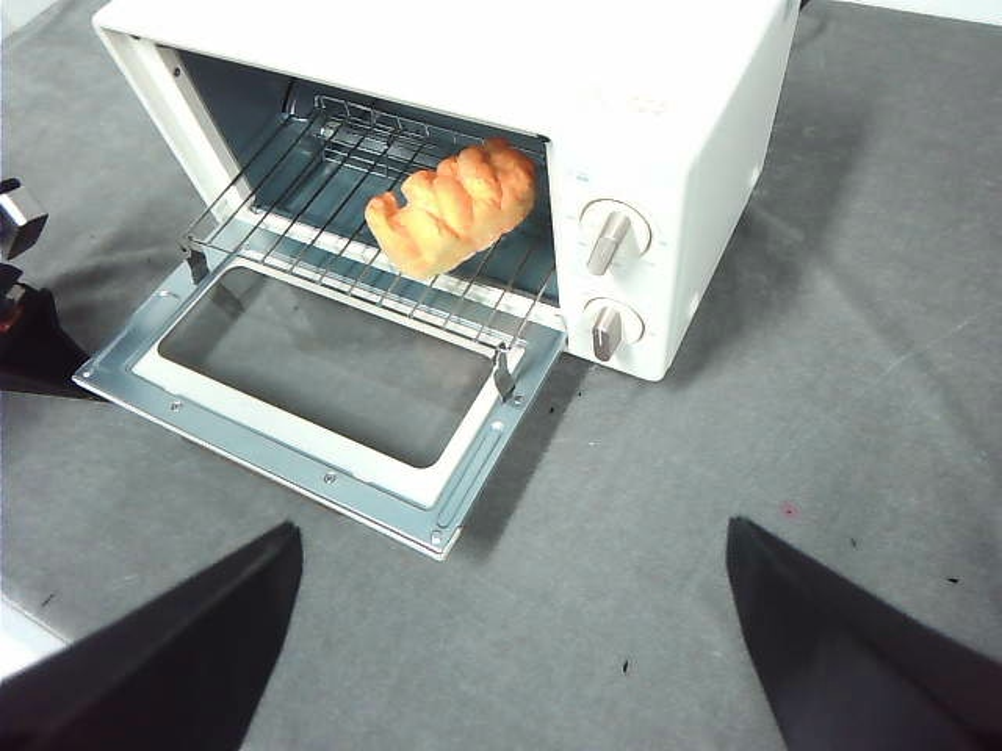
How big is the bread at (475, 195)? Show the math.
Real size: about 10.9 cm
Opposite edges: (384, 249), (532, 163)
Apparent size = sqrt((532 - 384)^2 + (249 - 163)^2) = 171 px
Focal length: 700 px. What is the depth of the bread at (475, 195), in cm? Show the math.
Distance = focal length * real size / apparent size = 700 * 10.9 / 171 = 44.6 cm
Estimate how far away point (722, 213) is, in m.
0.415
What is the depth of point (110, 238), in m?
0.606
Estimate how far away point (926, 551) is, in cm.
39.6
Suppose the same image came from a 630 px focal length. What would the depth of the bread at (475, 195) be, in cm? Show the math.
Distance = focal length * real size / apparent size = 630 * 10.9 / 171 = 40.2 cm
